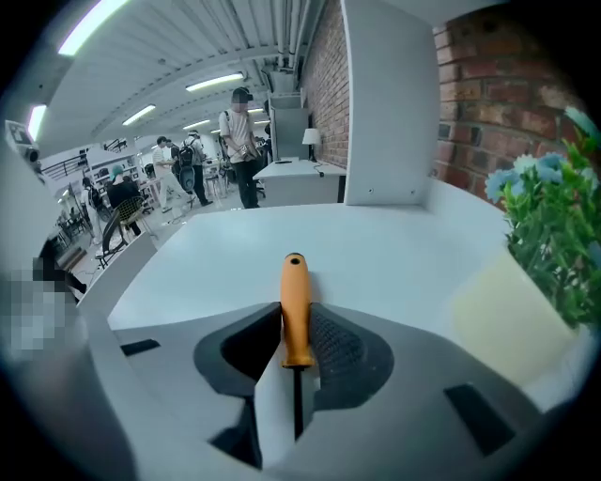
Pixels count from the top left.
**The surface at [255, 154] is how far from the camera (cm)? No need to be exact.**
156 cm

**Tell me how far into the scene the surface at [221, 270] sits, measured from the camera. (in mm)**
154 mm

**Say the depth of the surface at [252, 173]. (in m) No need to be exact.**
1.71 m

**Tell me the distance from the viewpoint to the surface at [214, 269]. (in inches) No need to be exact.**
6 in

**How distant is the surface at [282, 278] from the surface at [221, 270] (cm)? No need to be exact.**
8 cm

